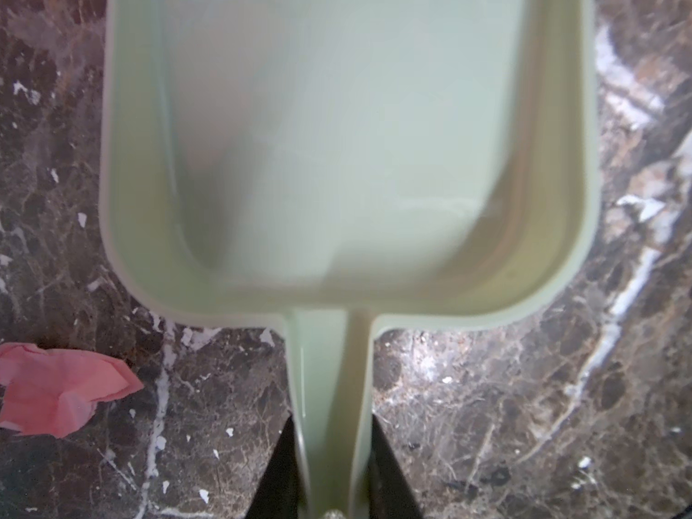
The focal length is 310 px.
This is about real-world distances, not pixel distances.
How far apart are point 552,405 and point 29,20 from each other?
0.250 m

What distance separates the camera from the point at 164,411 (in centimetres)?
15.4

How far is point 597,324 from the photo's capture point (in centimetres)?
11.8

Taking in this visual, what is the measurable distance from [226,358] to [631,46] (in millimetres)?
180

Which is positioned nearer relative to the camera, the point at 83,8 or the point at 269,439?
the point at 83,8

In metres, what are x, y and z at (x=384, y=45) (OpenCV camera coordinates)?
(0.012, -0.062, 0.094)

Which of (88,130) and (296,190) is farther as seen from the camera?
(88,130)

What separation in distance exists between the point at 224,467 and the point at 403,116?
175 mm

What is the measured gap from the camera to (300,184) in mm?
99

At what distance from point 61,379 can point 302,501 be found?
5.99 inches

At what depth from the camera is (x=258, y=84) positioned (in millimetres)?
99

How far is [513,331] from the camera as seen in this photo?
0.122m

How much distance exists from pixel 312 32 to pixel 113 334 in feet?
0.500

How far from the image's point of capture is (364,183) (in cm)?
9.8

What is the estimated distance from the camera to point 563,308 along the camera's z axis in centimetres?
11.8

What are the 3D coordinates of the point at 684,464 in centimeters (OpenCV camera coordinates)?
(13.2, 7.4, 12.8)

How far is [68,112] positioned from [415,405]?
18.5 cm

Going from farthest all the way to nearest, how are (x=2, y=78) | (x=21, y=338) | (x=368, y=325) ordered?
(x=21, y=338) → (x=2, y=78) → (x=368, y=325)

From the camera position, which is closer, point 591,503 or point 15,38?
point 15,38

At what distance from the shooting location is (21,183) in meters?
0.131

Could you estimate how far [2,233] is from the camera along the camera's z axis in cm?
13.9

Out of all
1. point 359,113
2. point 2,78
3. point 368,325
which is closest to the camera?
point 368,325

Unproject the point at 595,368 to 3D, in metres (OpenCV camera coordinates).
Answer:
(0.095, 0.039, 0.122)
